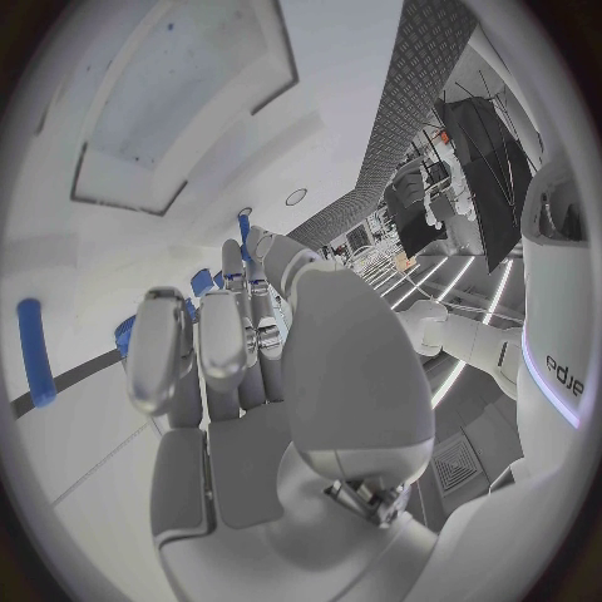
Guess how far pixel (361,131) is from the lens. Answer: Seen from the camera, pixel (361,131) lies at a depth of 9.9 cm.
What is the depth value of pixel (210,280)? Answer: The depth of pixel (210,280) is 16.6 cm.
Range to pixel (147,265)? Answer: Seen from the camera, pixel (147,265) lies at a depth of 9.1 cm.
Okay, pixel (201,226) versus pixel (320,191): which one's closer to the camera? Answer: When pixel (201,226) and pixel (320,191) are compared by distance to the camera, the closer is pixel (201,226).
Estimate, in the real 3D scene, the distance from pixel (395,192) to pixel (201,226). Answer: Going straight from pixel (395,192) to pixel (201,226) covers 205.2 cm.
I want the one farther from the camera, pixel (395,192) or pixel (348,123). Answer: Of pixel (395,192) and pixel (348,123), the one sitting further away is pixel (395,192).
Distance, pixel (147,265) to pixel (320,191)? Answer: The 3D distance between pixel (147,265) and pixel (320,191) comes to 16.5 cm.
